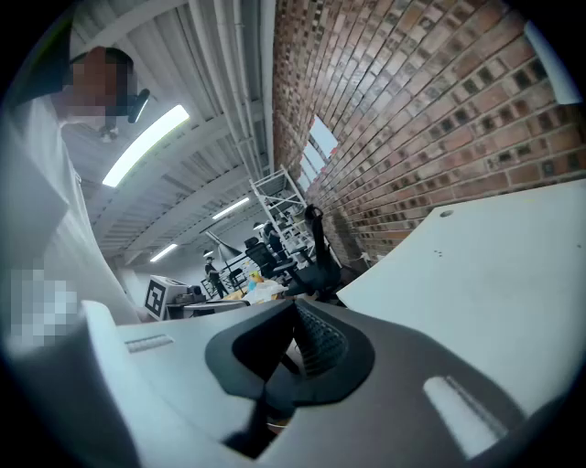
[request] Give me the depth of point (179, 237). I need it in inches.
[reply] 148.0 in
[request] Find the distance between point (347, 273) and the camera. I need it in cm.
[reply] 192.3 cm
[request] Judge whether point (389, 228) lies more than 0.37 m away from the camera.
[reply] yep
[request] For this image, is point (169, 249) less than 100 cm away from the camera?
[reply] nope
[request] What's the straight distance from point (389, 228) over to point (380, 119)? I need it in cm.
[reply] 66.7 cm
